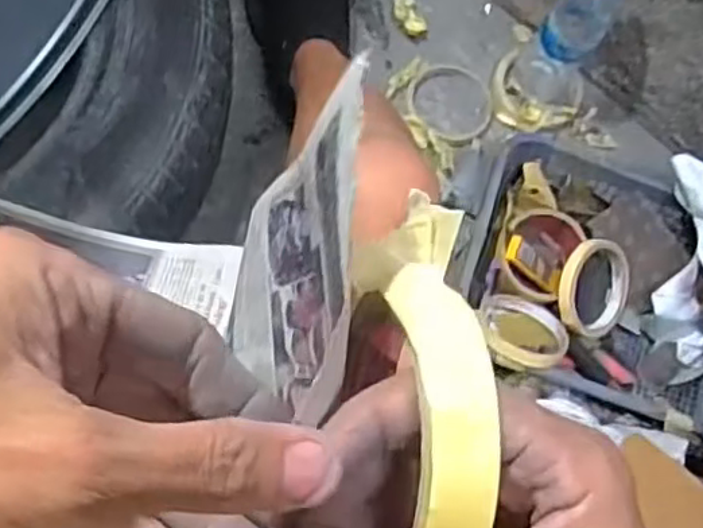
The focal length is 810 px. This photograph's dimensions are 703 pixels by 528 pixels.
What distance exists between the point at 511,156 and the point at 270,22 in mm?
262

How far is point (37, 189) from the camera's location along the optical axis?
1.895 feet

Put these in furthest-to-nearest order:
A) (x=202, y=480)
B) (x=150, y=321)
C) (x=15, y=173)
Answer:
(x=15, y=173) > (x=150, y=321) > (x=202, y=480)

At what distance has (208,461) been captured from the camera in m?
0.173

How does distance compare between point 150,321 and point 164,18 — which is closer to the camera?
point 150,321

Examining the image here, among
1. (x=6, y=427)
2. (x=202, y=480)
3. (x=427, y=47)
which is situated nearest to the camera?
(x=6, y=427)

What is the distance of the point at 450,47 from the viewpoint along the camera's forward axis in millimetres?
854

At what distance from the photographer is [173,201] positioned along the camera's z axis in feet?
1.997

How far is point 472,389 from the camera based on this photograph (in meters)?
0.204

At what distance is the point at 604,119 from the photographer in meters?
0.865

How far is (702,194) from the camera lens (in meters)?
0.728

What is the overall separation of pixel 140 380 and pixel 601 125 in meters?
0.745

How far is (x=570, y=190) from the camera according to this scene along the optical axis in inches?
30.59

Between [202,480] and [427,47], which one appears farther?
[427,47]

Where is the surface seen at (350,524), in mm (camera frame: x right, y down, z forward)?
(0, 70, 214)

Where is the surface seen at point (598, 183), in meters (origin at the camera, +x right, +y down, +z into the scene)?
(0.231, -0.075, 0.768)

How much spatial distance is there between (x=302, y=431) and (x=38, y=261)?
7.2cm

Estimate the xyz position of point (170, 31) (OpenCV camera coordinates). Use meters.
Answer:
(-0.139, -0.178, 0.630)

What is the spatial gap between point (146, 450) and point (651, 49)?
732 millimetres

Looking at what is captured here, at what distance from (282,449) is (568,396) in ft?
1.912

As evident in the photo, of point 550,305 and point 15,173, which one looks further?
point 550,305

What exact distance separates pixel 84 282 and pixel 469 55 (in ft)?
2.391

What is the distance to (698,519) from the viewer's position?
62.8 centimetres
